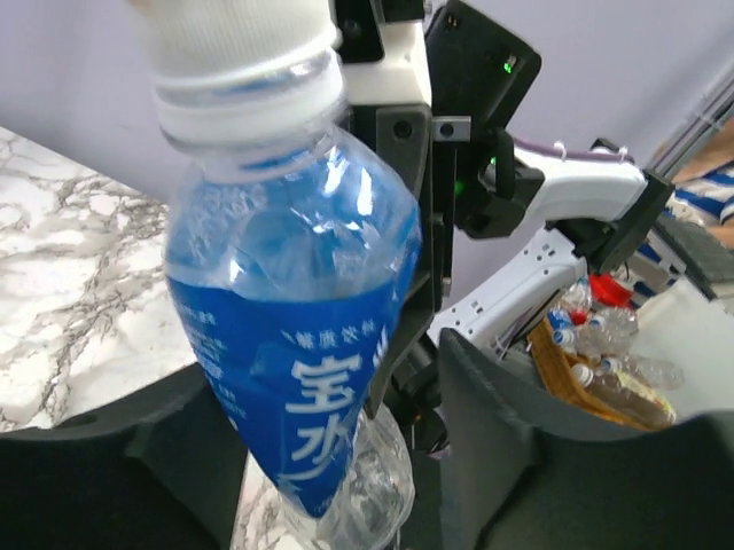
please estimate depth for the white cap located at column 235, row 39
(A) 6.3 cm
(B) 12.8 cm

A

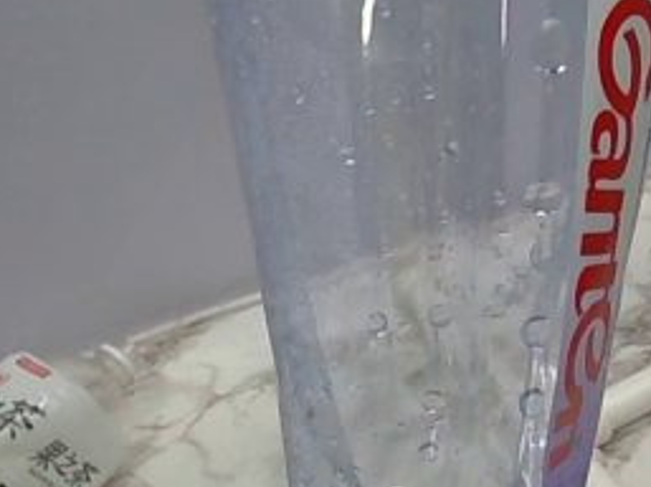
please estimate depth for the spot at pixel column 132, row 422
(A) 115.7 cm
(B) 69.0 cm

B

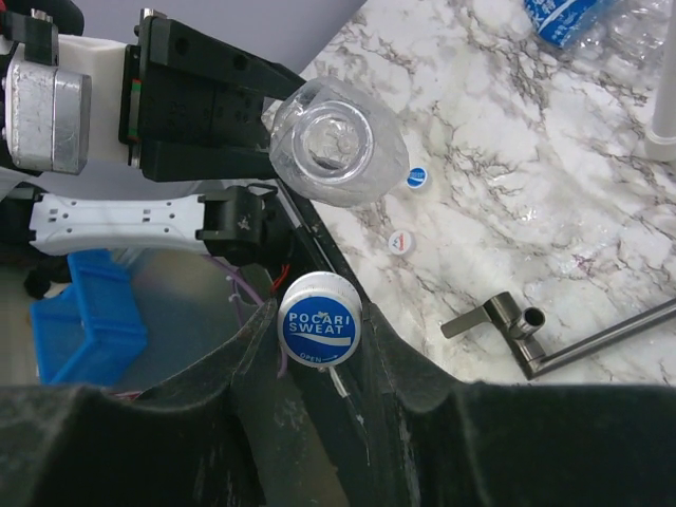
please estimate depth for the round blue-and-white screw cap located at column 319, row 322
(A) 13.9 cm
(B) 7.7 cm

A

